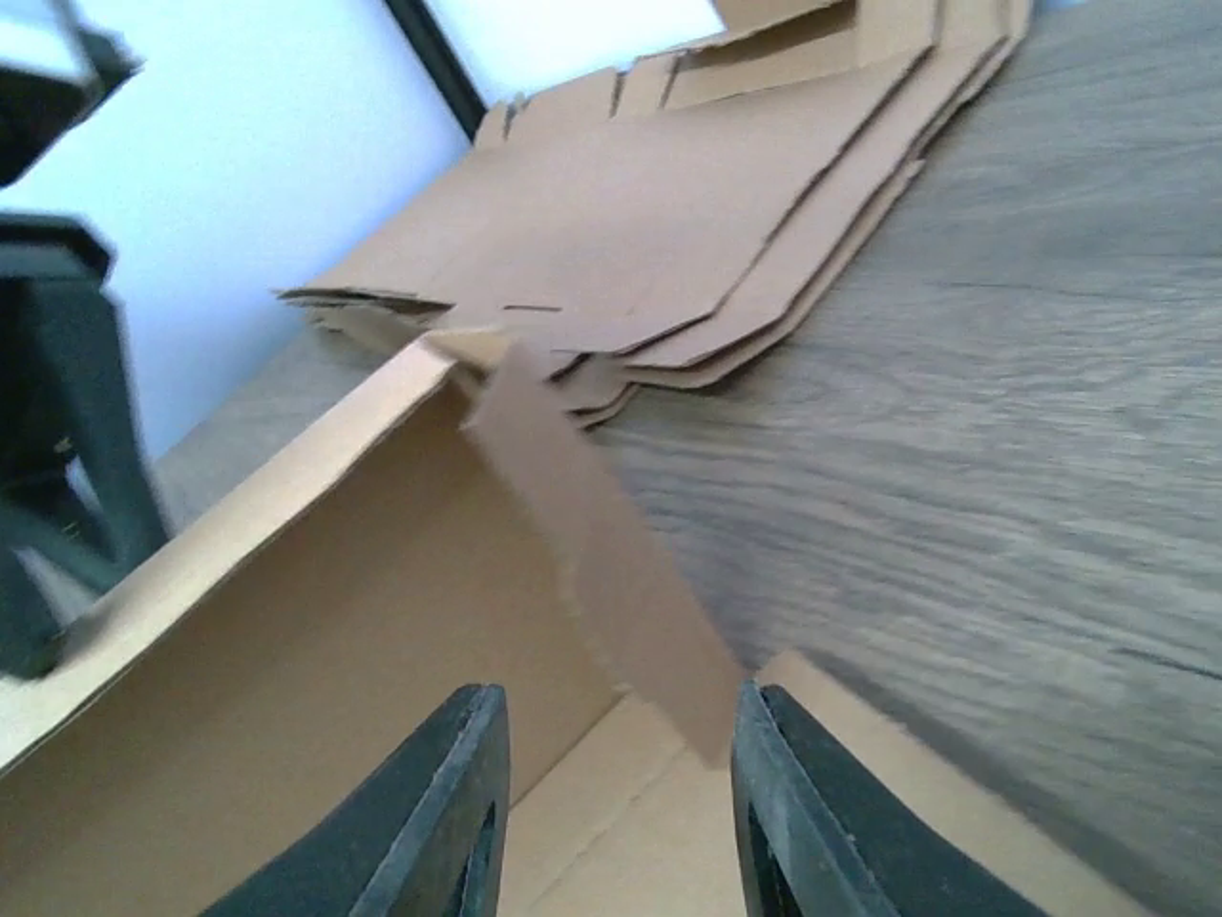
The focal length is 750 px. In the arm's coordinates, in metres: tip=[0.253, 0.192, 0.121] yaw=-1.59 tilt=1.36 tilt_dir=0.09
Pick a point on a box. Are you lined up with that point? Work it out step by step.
Box: at (440, 543)
Going straight down, the gripper lands: below the image
Offset right in the image ≈ -0.059 m
Offset up in the image ≈ 0.077 m
Image right, in the arm's axes = (cos(yaw), sin(yaw)) = (cos(-1.59), sin(-1.59)) = (-0.019, -1.000)
Image up, in the arm's axes = (-sin(yaw), cos(yaw)) = (1.000, -0.019)
Move = offset right × image right + offset up × image up = -0.059 × (-0.019, -1.000) + 0.077 × (1.000, -0.019) = (0.078, 0.058) m
Target = tip + move = (0.253, 0.192) + (0.078, 0.058) = (0.331, 0.250) m
Length of the move = √(0.078² + 0.058²) = 0.097 m
Lined up (within 0.02 m)? 0.097 ≥ 0.02, so no
